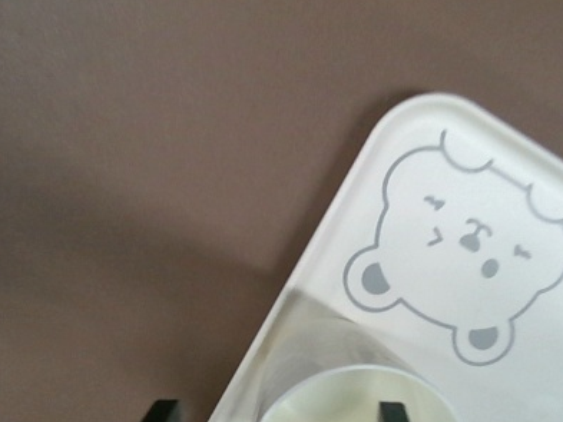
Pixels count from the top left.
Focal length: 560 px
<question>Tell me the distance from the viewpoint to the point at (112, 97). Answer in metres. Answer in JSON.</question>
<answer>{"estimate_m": 0.241}</answer>
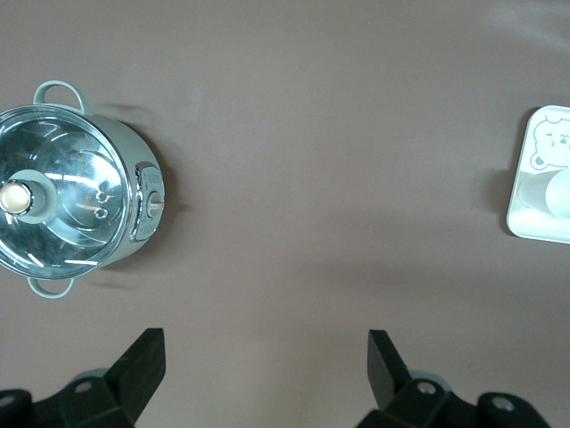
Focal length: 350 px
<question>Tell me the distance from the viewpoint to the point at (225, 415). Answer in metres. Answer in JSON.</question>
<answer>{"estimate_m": 0.657}</answer>
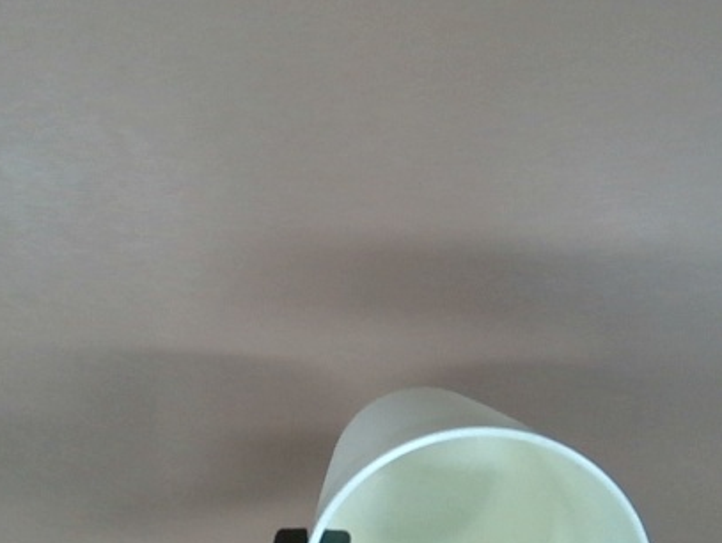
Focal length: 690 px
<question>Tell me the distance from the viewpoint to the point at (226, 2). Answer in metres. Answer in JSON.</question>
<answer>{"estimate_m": 0.270}</answer>
